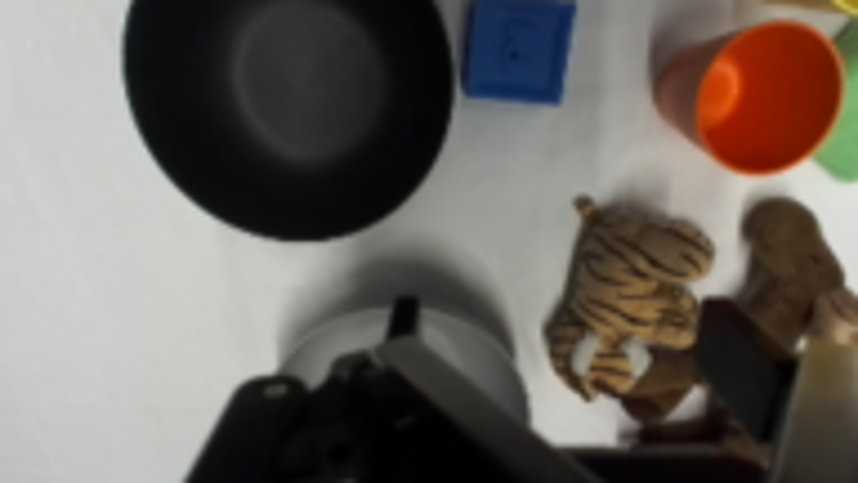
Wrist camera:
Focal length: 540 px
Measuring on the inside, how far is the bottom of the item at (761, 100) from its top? About 79 mm.
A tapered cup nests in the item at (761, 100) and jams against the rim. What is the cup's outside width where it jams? About 73 mm.
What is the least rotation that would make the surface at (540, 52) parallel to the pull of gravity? About 89°.
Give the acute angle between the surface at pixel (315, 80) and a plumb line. About 89°.
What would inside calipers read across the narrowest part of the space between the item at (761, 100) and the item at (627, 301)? About 40 mm.
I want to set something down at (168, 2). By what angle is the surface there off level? About 70°.
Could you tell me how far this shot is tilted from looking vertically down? About 17°.
